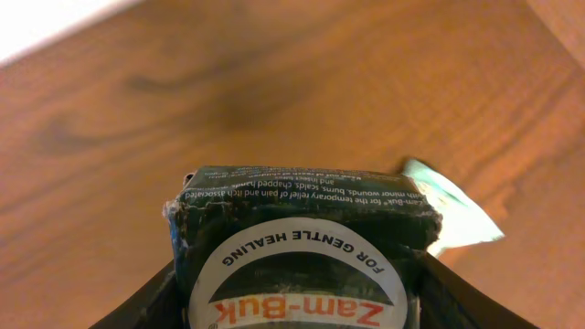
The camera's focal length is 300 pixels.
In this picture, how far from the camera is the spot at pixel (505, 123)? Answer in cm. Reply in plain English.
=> Looks like 29.1 centimetres.
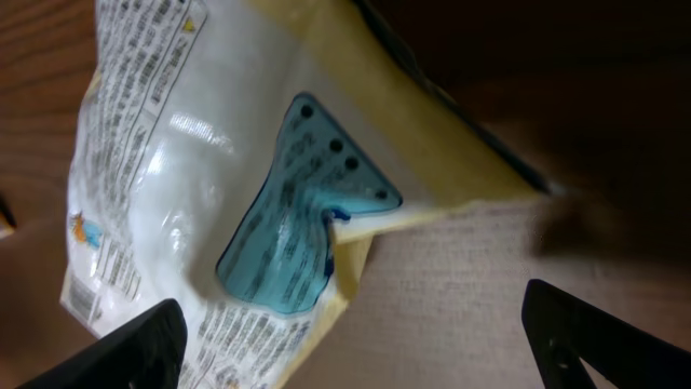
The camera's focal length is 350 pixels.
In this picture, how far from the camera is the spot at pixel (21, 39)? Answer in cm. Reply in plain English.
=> Looks like 17.3 centimetres.
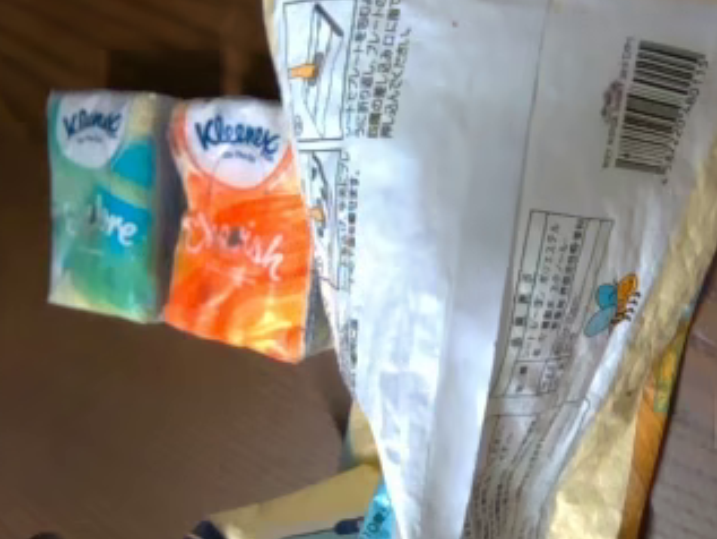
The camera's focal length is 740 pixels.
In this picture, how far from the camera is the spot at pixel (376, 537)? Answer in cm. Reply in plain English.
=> Looks like 18.1 centimetres.
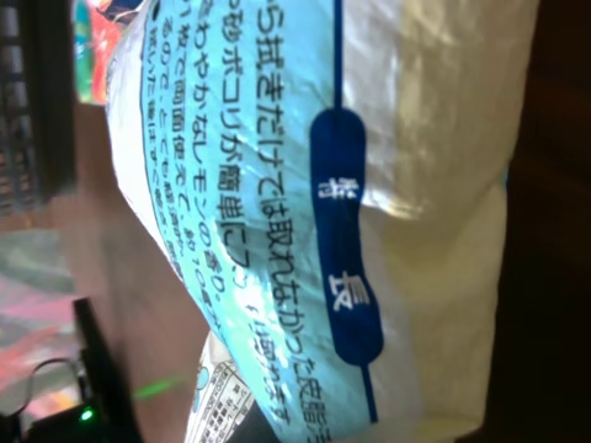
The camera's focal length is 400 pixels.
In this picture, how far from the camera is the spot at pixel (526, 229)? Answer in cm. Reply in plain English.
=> Looks like 7.7 centimetres.
